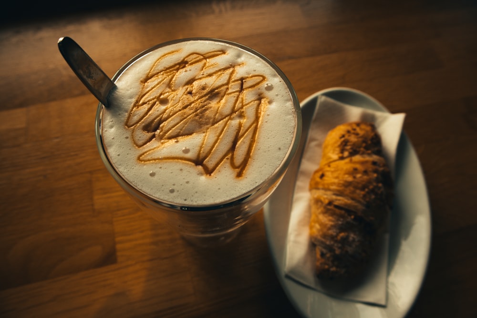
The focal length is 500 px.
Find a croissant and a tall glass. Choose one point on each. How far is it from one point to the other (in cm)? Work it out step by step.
Croissant: pixel (348, 199), depth ≈ 30.2 cm
Tall glass: pixel (220, 211), depth ≈ 23.4 cm
Offset in the image plane ≈ 7.5 cm
Depth offset = 30.2 - 23.4 = 6.8 cm
Total distance = sqrt(offset in the image plane^2 + depth offset^2) = sqrt(7.5^2 + 6.8^2) = 10.1 cm
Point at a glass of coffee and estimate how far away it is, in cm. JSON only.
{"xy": [199, 134], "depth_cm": 24.5}
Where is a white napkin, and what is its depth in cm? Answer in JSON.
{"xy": [302, 208], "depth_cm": 31.7}
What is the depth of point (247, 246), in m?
0.319
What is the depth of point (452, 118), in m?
0.374
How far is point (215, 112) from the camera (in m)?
0.251
